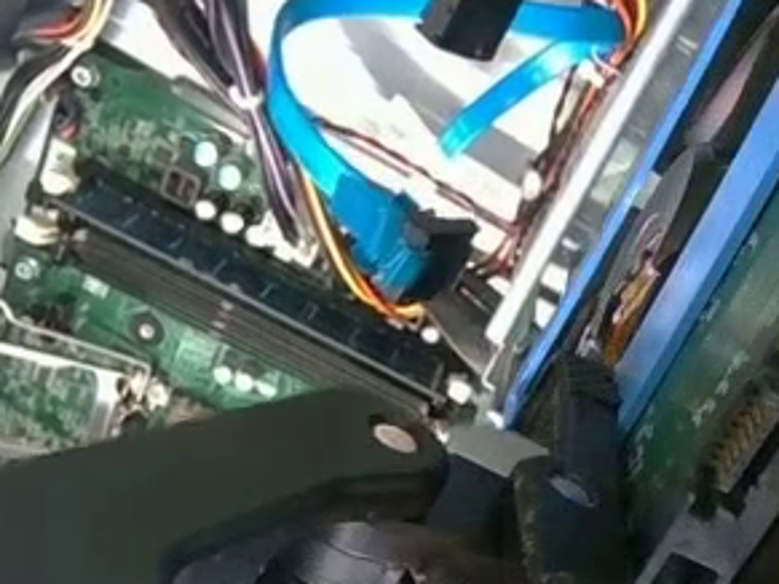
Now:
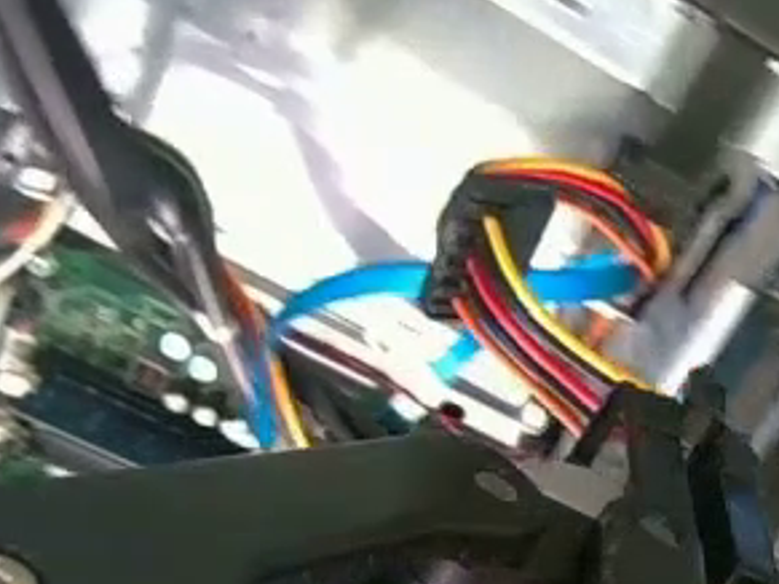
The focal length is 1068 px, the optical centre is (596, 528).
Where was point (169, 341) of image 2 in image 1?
[201, 150]
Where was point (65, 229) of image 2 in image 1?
[108, 40]
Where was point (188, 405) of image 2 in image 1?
[217, 213]
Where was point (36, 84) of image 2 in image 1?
out of view
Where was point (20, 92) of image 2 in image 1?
out of view
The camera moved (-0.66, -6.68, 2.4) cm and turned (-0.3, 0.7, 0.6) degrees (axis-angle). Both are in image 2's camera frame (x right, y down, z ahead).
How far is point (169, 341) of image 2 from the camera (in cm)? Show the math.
In image 1: (201, 150)
Lens distortion: small
With the camera's turn undone = (201, 150) rotated by (0.3, -0.7, -0.6) degrees = (181, 146)
Disparity in y = 146 - 341 = -195 px
Pixels from centre = 146 - 528 = -382 px
Depth = (focal length * move down - pixels from centre * move ahead) / disparity = (1068 * (-6.68) - (-382) * 2.4) / (-195) = (-7134.24 - (-916.8)) / (-195) = -6217.44 / (-195) = 31.9 cm
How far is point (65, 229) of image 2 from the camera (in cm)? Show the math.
In image 1: (108, 40)
Lens distortion: too large to triangulate
Estimated depth: about 30.8 cm
